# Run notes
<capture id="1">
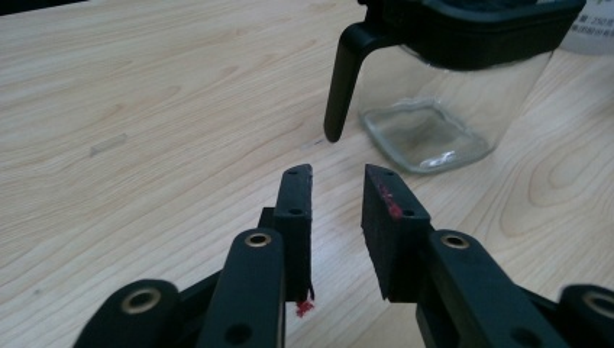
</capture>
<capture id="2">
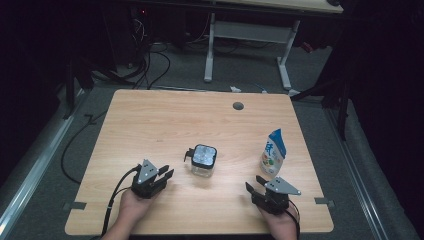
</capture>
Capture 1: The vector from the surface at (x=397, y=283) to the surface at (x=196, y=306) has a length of 5 centimeters.
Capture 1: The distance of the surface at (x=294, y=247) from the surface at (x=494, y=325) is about 5 centimeters.
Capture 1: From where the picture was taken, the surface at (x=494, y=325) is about 5 centimeters away.
